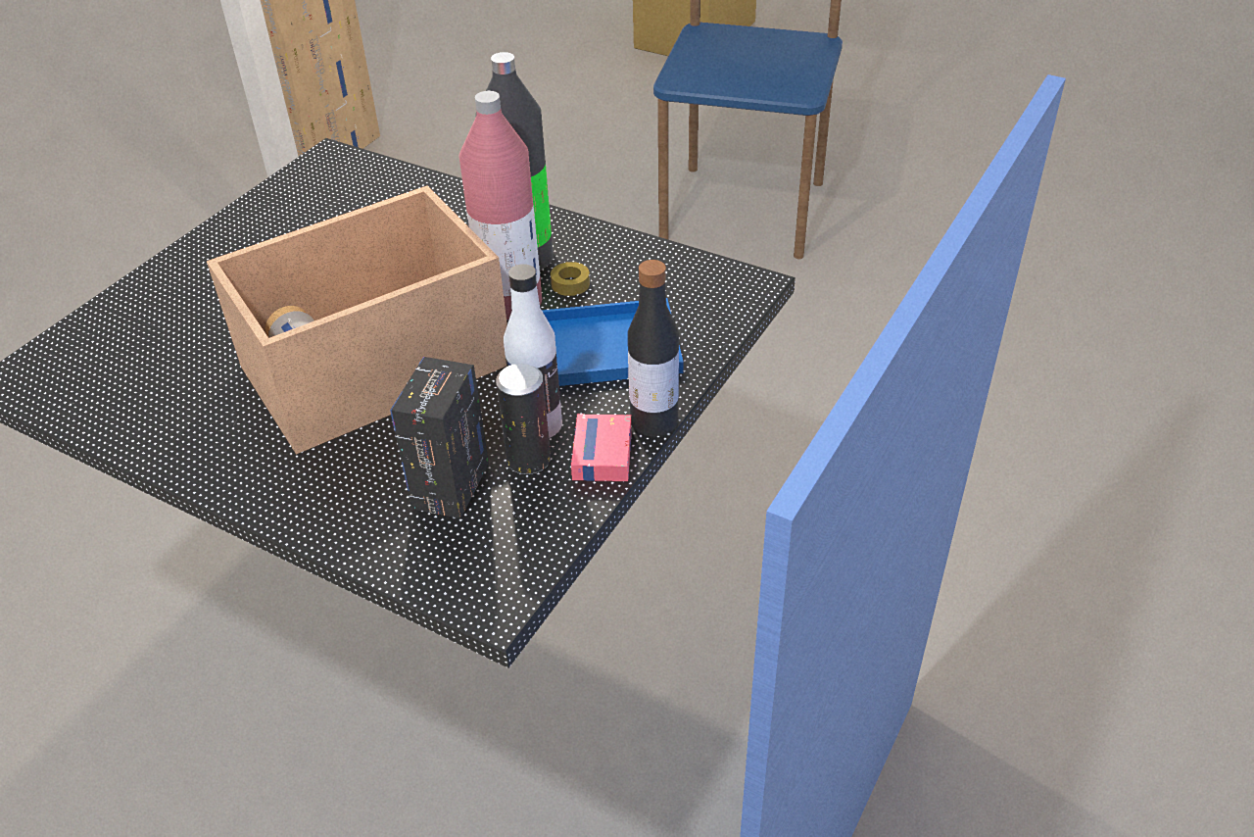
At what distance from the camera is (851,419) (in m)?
0.913

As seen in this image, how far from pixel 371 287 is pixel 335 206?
0.316 meters

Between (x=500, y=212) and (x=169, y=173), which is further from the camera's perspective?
(x=169, y=173)

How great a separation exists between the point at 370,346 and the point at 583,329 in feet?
1.028

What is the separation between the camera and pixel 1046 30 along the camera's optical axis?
418.2 cm

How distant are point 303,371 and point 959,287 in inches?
29.12

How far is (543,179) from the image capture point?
161.3 cm

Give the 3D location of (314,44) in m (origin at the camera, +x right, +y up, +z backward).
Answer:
(-0.896, 1.073, -3.357)

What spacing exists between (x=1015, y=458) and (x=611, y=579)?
37.76 inches

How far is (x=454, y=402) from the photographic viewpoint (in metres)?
1.260

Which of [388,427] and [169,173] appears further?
[169,173]

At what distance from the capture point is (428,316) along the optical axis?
55.85 inches

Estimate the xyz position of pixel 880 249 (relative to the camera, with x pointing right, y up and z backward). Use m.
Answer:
(0.698, 0.466, -3.222)

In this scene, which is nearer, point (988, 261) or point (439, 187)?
point (988, 261)

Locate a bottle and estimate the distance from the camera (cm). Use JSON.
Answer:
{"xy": [652, 356], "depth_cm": 134.7}

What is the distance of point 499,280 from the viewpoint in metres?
1.448

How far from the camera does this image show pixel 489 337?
1.494 metres

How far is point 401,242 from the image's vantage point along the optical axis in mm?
1568
